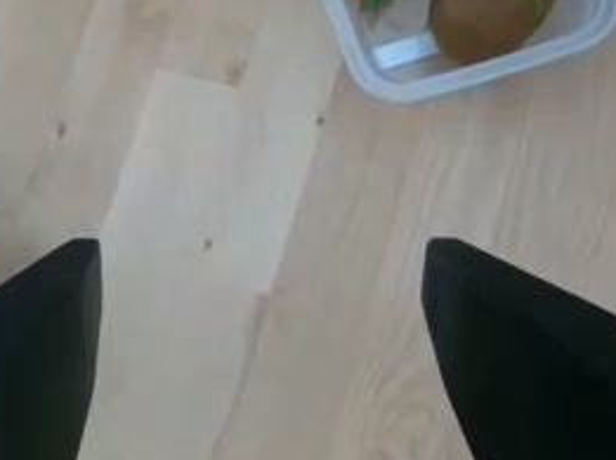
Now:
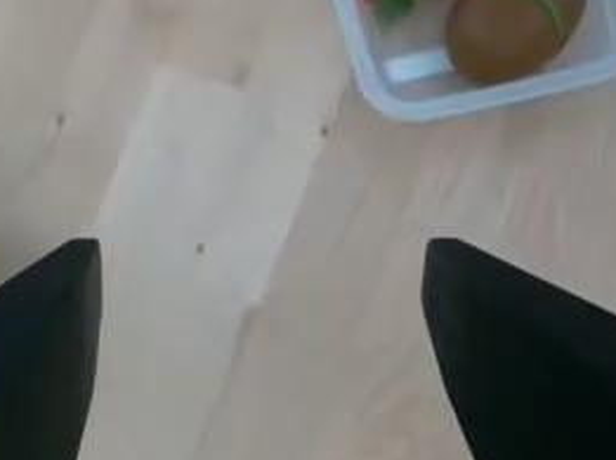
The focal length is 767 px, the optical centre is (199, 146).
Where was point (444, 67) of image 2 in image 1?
[431, 49]
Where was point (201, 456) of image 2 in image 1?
[225, 446]
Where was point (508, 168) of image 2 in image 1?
[500, 143]
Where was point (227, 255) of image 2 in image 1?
[236, 249]
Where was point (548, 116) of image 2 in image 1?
[534, 90]
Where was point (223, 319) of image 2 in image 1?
[236, 311]
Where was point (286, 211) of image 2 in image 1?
[290, 201]
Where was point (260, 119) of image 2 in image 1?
[257, 114]
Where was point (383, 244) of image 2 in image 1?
[386, 225]
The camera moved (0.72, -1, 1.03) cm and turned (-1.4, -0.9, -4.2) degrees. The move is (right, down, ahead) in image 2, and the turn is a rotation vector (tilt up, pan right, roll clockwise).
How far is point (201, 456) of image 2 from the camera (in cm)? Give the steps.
Same point in image 1: (225, 446)
Lens distortion: small
With the camera's turn undone = (225, 446) rotated by (1.4, 0.9, 4.2) degrees = (216, 426)
Parallax in y = 426 − 456 = -30 px
Pixels from centre = 426 − 146 = 280 px
Depth = (focal length × move down − pixels from centre × move ahead) / parallax = (767 × (-1) − 280 × 1.03) / (-30) = (-767 − 288.4) / (-30) = -1055.4 / (-30) = 35.2 cm
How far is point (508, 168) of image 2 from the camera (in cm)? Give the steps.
Same point in image 1: (500, 143)
Lens distortion: small
With the camera's turn undone = (500, 143) rotated by (1.4, 0.9, 4.2) degrees = (514, 147)
Parallax in y = 147 − 168 = -21 px
Pixels from centre = 147 − 146 = 1 px
Depth = (focal length × move down − pixels from centre × move ahead) / parallax = (767 × (-1) − 1 × 1.03) / (-21) = (-767 − 1.03) / (-21) = -768.03 / (-21) = 36.6 cm
